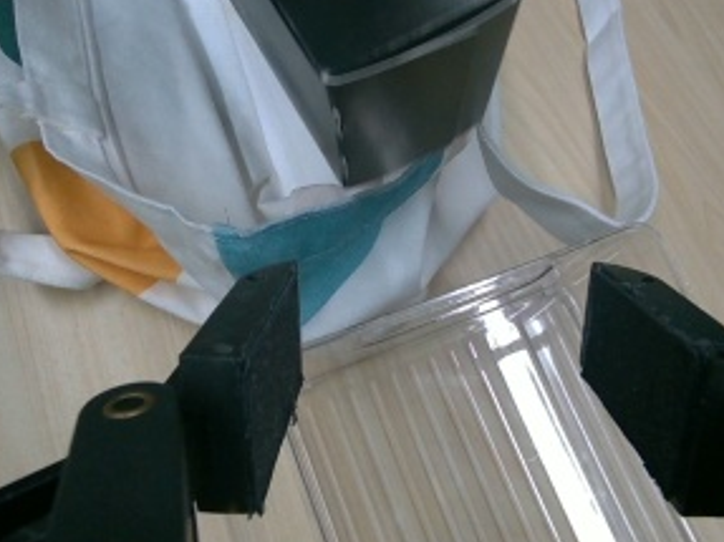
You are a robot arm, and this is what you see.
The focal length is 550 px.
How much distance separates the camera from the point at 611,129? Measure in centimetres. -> About 30.2 cm.
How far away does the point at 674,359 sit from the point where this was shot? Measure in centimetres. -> Roughly 7.3 cm.
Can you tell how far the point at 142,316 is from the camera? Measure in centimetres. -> About 25.9 cm from the camera.
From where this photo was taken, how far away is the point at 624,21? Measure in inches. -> About 13.5 in.
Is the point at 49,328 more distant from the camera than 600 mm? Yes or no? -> no
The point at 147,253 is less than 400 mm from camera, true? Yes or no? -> yes
